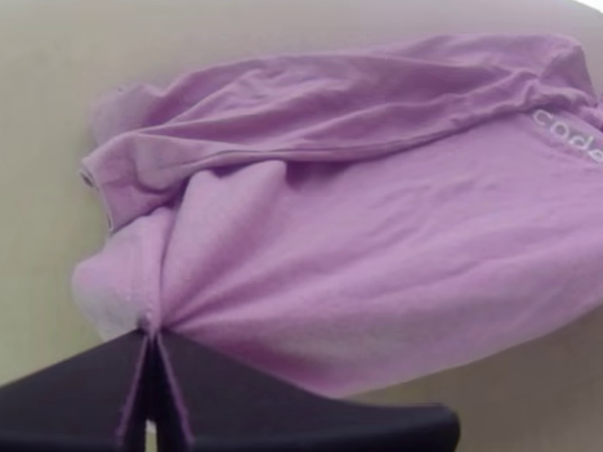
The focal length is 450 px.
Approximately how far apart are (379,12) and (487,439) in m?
0.385

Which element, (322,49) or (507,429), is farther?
(322,49)

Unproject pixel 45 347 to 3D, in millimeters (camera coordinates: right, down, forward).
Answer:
(-138, 70, 211)

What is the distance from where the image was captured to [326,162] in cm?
24.8

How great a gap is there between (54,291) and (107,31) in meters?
0.228

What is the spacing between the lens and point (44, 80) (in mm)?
287

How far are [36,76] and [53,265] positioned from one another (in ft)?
0.538

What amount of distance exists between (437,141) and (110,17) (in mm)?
285

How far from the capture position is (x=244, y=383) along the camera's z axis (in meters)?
0.065

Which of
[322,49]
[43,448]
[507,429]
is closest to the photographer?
[43,448]

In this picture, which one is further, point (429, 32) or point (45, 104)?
point (429, 32)

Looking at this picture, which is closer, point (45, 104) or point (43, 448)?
point (43, 448)

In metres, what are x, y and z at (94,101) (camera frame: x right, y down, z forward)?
(-0.145, -0.093, 0.288)

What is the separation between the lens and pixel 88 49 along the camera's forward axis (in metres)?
0.310

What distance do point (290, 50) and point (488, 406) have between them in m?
0.310

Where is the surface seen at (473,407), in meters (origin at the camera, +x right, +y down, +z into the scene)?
(0.123, 0.115, 0.265)

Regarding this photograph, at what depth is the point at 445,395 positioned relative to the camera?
0.263 m

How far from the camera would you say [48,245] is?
236 mm

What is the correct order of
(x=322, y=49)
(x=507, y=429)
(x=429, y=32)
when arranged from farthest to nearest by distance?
(x=429, y=32), (x=322, y=49), (x=507, y=429)

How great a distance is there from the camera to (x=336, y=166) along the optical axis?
0.250 metres

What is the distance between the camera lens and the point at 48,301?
22.2 centimetres

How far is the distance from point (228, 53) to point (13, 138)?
18.2 centimetres

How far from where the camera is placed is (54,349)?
212mm
